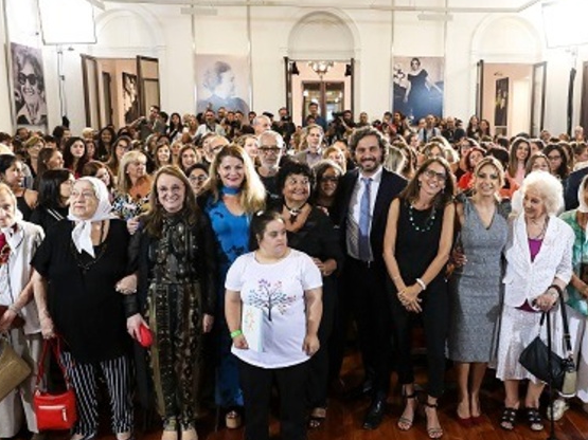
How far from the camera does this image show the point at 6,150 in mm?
4902

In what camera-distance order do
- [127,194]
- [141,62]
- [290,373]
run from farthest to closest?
[141,62] > [127,194] > [290,373]

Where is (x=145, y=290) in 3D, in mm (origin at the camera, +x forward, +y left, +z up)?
(3200, 837, -402)

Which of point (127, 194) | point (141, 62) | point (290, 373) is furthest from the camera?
point (141, 62)

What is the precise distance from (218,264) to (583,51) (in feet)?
42.0

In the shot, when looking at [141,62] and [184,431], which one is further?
[141,62]

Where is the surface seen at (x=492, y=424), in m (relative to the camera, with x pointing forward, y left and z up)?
(3.38, -1.34, -1.38)

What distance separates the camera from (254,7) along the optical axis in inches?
559

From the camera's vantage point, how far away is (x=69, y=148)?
5.81 m

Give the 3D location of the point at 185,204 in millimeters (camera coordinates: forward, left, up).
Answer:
(3169, 614, 96)

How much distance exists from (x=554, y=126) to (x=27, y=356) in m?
14.5

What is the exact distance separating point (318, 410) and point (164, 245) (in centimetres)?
152

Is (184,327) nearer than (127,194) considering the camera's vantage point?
Yes

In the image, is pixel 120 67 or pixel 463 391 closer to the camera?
pixel 463 391

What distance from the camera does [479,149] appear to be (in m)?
5.73

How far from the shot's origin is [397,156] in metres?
5.20

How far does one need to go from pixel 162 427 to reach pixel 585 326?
2874 mm

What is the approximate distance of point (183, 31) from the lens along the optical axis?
47.3 ft

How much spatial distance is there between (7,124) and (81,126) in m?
3.13

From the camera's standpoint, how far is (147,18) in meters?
14.4

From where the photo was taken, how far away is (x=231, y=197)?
3.38m

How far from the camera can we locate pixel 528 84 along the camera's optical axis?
14.8 meters

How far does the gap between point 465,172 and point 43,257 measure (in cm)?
428
